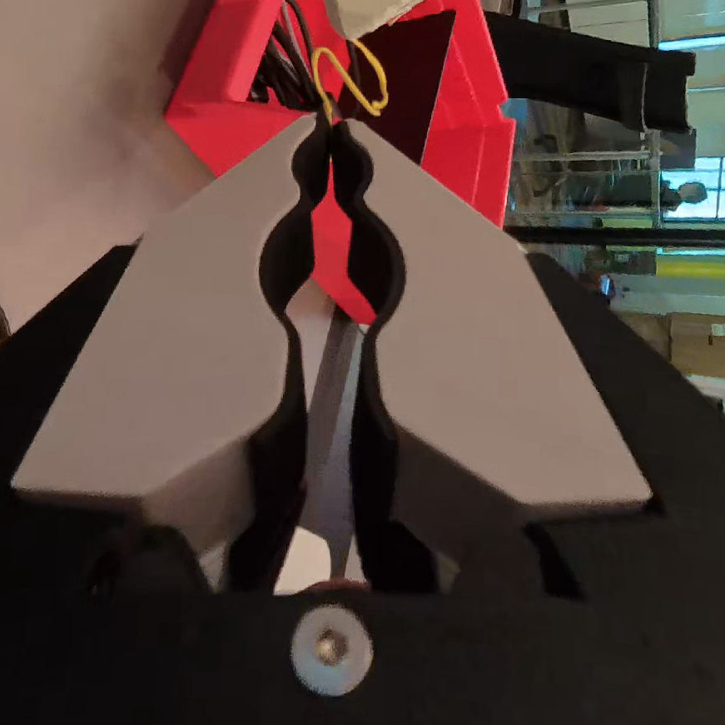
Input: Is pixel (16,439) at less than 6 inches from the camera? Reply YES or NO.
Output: YES
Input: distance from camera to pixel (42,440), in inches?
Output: 2.8 inches
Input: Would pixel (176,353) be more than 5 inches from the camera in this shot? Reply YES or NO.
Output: NO
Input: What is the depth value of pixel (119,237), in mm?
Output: 294 millimetres
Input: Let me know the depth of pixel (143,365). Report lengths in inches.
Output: 3.1 inches
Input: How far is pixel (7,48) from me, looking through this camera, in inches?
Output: 8.8 inches
